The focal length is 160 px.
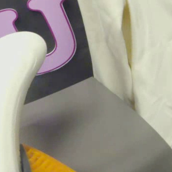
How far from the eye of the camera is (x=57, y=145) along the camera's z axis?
0.749 ft

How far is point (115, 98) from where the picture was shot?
30.8cm

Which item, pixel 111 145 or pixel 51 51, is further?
pixel 51 51

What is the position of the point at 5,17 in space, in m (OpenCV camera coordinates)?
(-0.221, -0.243, 0.401)

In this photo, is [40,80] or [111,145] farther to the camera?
[40,80]

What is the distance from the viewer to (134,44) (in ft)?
0.664

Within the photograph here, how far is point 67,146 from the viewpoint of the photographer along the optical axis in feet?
0.735

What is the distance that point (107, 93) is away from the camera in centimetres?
32.7

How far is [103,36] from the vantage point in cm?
25.5

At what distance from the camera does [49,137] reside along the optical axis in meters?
0.244

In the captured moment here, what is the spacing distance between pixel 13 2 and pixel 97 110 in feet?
1.366

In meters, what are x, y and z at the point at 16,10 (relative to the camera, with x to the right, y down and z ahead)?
(-0.184, -0.266, 0.407)

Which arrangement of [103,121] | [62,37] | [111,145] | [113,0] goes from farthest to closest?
[62,37]
[103,121]
[111,145]
[113,0]

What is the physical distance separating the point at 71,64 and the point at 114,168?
17.39 inches

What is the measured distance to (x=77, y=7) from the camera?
18.81 inches

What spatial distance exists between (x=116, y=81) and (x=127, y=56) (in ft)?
0.236

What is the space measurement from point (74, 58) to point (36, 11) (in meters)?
0.218
